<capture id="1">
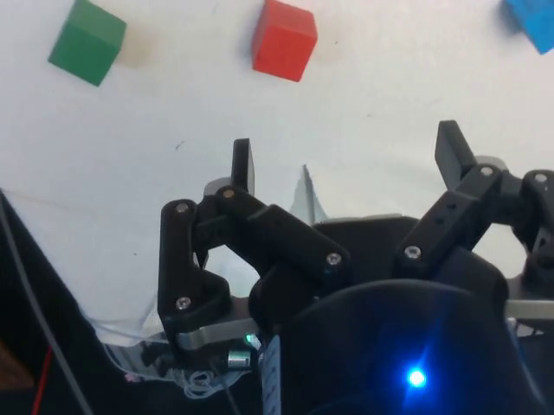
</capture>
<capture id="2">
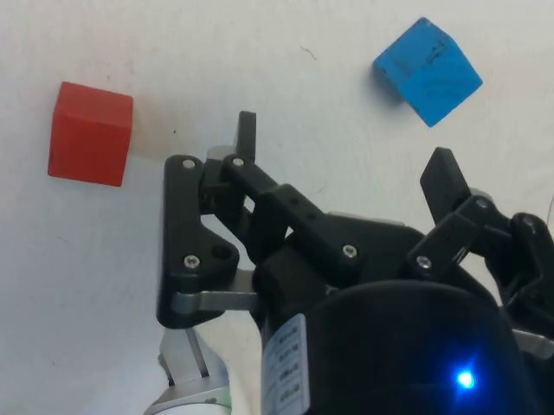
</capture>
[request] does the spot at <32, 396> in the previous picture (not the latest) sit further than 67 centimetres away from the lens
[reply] yes
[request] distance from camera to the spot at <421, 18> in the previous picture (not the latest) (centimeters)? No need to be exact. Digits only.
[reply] 53
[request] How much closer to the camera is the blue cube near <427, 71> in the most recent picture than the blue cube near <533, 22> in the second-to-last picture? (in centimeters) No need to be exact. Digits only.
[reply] 12
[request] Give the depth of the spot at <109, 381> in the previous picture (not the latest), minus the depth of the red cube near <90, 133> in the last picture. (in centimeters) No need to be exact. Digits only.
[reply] 70
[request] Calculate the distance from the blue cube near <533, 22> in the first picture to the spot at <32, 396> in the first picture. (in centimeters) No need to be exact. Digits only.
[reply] 116
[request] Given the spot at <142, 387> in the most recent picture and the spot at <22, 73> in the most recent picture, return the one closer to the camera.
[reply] spot at <22, 73> in the most recent picture
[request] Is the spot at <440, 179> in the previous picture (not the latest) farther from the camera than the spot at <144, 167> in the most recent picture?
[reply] yes
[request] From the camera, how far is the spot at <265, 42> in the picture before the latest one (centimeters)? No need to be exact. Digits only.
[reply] 48
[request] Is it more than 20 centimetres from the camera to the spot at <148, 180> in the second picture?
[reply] yes
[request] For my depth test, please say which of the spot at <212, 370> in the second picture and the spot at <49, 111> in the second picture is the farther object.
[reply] spot at <212, 370> in the second picture
